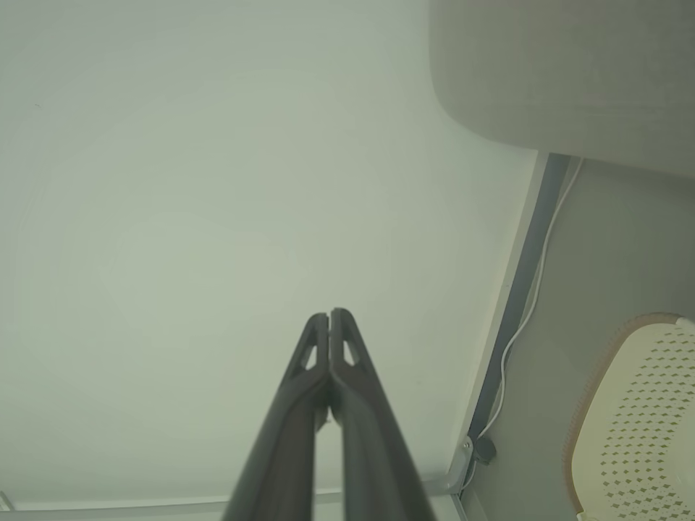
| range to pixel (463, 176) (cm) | 70.1 |
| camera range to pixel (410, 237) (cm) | 73.0 |
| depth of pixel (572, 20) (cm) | 20.7 |
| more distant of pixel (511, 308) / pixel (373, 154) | pixel (511, 308) |
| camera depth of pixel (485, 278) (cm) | 80.2 |
